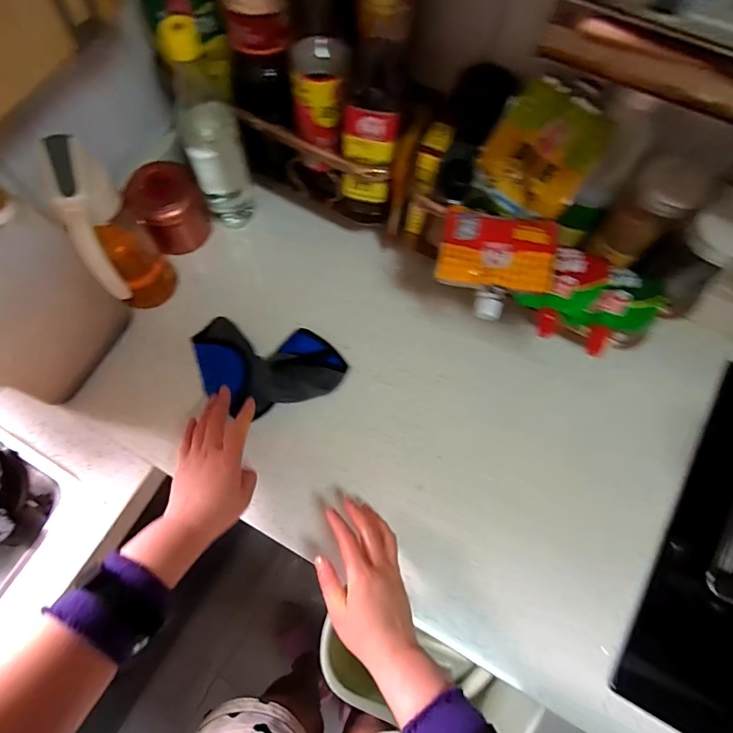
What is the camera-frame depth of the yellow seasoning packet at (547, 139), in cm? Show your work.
Opposite edges: (577, 82), (502, 215)
Real span across the view ≈ 16.2 cm
Apparent span = √((577 − 502)² + (215 − 82)²) = 153 px
Focal length ≈ 440 px
Distance from the camera = focal length × real span / apparent span = 440 × 16.2 / 153 = 46.6 cm
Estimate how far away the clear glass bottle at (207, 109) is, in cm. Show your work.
Opposite edges: (170, 11), (242, 227)
Real span across the view ≈ 28.0 cm
Apparent span = √((242 − 170)² + (227 − 11)²) = 228 px
Distance from the camera = focal length × real span / apparent span = 440 × 28.0 / 228 = 54.0 cm
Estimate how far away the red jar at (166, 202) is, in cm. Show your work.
Opposite edges: (144, 164), (189, 253)
Real span across the view ≈ 13.8 cm
Apparent span = √((189 − 144)² + (253 − 164)²) = 100 px
Distance from the camera = focal length × real span / apparent span = 440 × 13.8 / 100 = 60.7 cm
